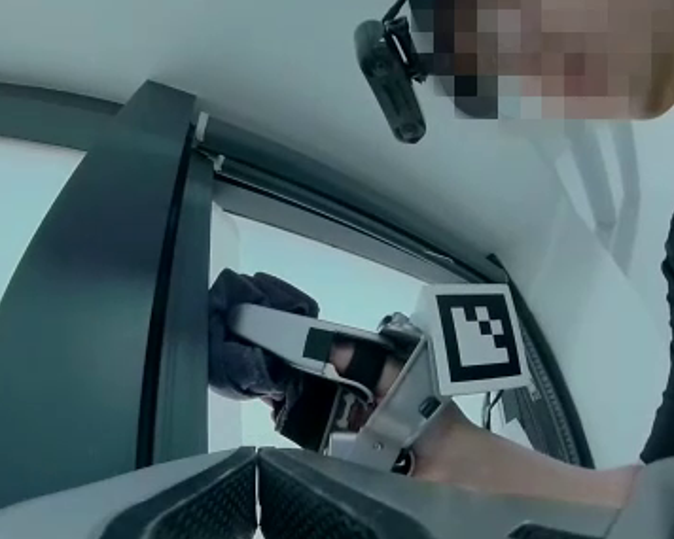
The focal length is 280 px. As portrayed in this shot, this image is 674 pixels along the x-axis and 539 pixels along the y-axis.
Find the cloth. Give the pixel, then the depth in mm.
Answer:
[239,369], 163 mm

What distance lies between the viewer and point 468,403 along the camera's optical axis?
0.59 metres

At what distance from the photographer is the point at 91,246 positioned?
12.4 centimetres

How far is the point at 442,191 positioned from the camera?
638mm

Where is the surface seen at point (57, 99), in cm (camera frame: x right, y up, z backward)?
(-35.5, 25.8, -24.8)

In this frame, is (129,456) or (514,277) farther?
(514,277)

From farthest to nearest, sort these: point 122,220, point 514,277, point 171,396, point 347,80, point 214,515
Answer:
1. point 514,277
2. point 347,80
3. point 122,220
4. point 171,396
5. point 214,515

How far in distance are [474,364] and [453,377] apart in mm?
16

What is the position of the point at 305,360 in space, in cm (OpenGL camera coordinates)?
(-1.7, -5.3, -16.3)

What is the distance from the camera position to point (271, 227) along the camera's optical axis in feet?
1.49

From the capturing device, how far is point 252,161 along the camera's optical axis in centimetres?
33.5

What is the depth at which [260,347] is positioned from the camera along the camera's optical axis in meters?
0.17

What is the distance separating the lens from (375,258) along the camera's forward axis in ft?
1.92

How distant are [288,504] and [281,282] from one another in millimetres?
156

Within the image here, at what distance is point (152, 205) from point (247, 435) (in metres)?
0.25

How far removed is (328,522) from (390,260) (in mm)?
557

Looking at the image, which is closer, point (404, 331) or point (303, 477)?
point (303, 477)

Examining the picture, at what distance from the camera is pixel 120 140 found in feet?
0.64
